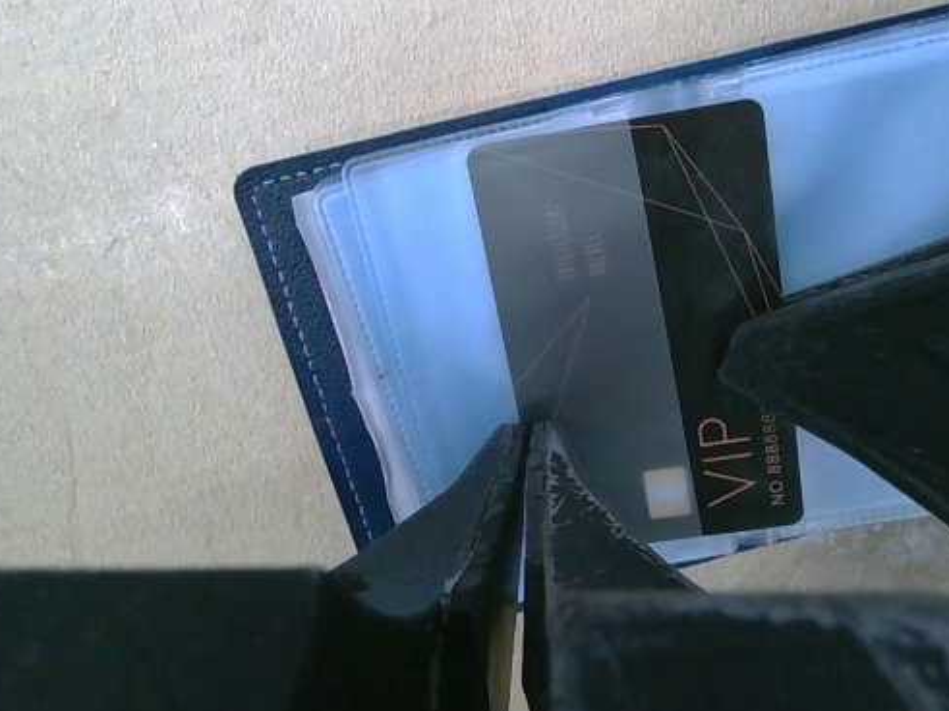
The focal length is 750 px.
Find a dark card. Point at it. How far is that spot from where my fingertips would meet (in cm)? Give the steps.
Where the fingertips would meet: at (526, 440), depth ≈ 14.8 cm
Dark card: at (629, 230), depth ≈ 14.1 cm
Ahead = object depth - fingertip depth = 14.1 - 14.8 = -0.7 cm
Right of the fingertips ≈ 2.0 cm
Down from the fingertips ≈ -4.0 cm
Distance = √(ahead² + right² + down²) = √((-0.7)² + 2.0² + (-4.0)²) = 4.5 cm
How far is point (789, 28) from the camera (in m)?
0.146
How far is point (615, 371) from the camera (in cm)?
14.7
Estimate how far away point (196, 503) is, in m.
0.154
